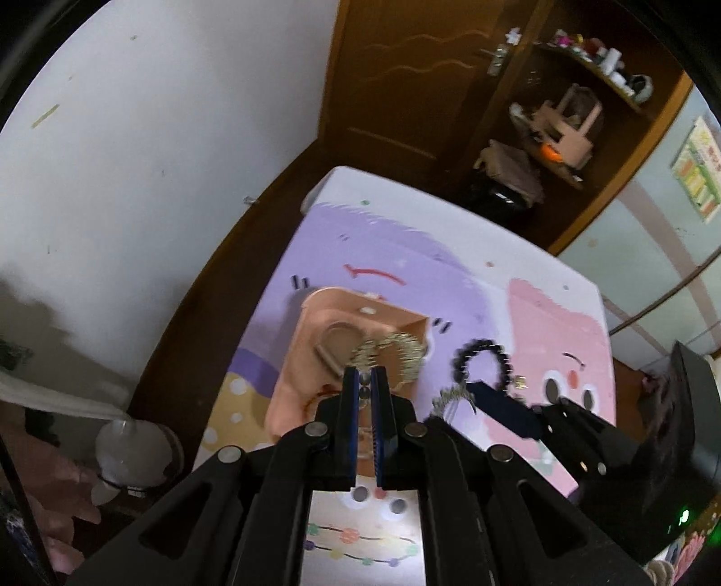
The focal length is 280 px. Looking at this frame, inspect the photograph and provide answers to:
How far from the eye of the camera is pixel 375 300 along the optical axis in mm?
293

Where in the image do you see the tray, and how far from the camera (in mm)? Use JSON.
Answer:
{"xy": [310, 334], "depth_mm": 306}

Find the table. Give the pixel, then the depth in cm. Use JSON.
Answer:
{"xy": [450, 217], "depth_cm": 45.6}

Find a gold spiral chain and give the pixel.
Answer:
(401, 350)

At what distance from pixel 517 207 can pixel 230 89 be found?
1.211m

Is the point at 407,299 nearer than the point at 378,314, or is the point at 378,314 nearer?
the point at 378,314

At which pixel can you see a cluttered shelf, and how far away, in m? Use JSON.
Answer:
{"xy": [563, 126], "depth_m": 0.614}

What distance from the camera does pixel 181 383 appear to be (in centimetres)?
80.2

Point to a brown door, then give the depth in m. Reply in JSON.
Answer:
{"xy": [405, 90], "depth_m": 1.094}

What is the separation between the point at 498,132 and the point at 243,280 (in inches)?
55.98

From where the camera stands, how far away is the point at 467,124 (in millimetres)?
1145

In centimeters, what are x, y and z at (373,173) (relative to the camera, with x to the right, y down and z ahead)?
(9.3, -83.7, 160.5)

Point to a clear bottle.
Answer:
(130,451)

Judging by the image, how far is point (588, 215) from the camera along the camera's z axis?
0.694 meters

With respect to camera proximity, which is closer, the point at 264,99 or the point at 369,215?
the point at 369,215

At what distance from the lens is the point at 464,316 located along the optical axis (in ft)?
1.195

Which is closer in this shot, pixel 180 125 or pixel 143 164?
pixel 143 164

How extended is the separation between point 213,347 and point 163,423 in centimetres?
34.4

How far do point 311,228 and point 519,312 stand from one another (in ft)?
1.139

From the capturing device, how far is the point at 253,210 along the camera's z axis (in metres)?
1.142

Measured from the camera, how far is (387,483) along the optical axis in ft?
0.217

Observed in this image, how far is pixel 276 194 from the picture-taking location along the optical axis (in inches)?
49.68

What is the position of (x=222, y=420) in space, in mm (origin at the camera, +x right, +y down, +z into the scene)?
(-141, 118, 245)
